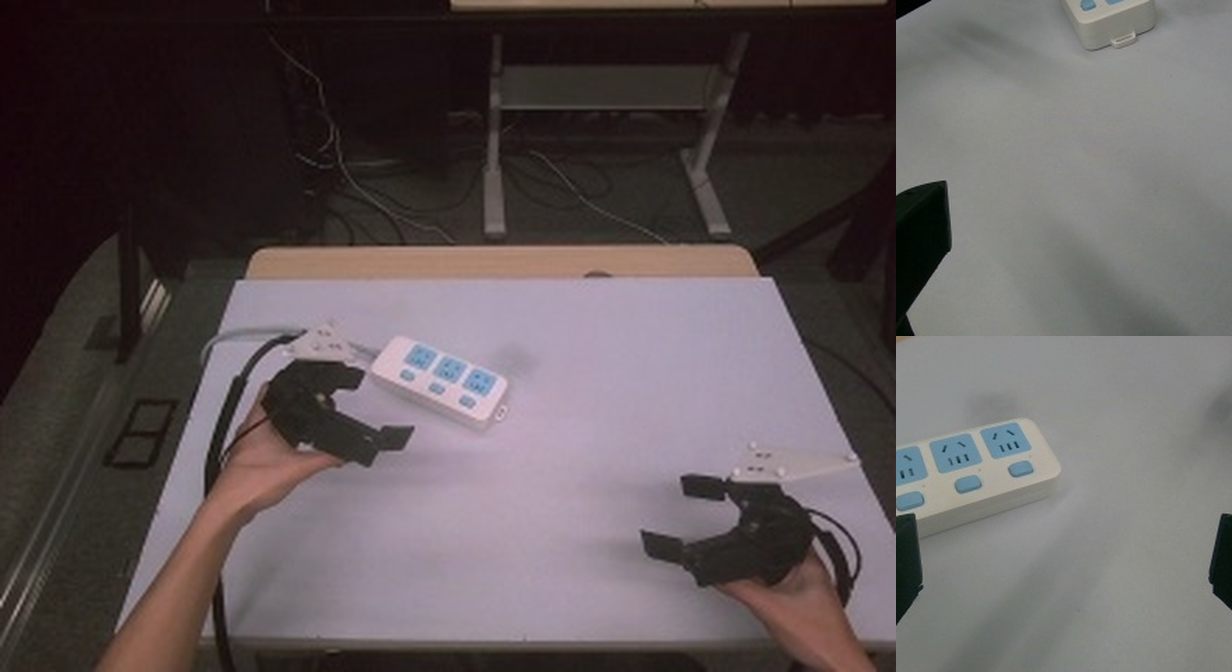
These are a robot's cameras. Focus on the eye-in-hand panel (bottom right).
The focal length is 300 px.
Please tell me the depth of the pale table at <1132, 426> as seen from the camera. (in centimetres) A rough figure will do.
In camera coordinates, the pale table at <1132, 426> has a depth of 33 centimetres.
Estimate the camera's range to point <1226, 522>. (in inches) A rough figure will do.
Point <1226, 522> appears at a camera distance of 3 inches.
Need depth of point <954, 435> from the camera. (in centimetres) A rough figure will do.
Along the camera's viewing axis, point <954, 435> is 24 centimetres out.
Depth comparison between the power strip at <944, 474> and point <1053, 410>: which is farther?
Between the power strip at <944, 474> and point <1053, 410>, the object deeper in the scene is point <1053, 410>.
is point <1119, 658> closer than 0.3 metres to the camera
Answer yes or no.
Yes.
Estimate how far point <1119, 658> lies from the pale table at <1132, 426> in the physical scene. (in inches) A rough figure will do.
The Euclidean distance from the pale table at <1132, 426> to point <1119, 658> measures 9 inches.
